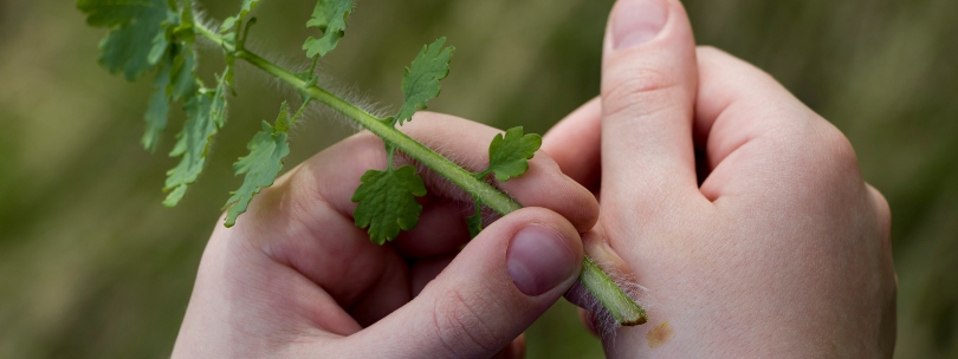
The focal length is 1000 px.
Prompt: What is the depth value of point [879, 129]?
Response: From the lens, point [879, 129] is about 35.9 centimetres away.

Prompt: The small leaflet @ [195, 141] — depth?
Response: The range from the camera to the small leaflet @ [195, 141] is 25.0 centimetres.

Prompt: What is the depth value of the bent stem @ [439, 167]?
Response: The depth of the bent stem @ [439, 167] is 23.1 centimetres.

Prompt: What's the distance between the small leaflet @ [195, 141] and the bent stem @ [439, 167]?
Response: Going straight from the small leaflet @ [195, 141] to the bent stem @ [439, 167] covers 6.5 centimetres.

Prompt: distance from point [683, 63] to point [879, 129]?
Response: The 3D distance between point [683, 63] and point [879, 129] comes to 11.9 centimetres.

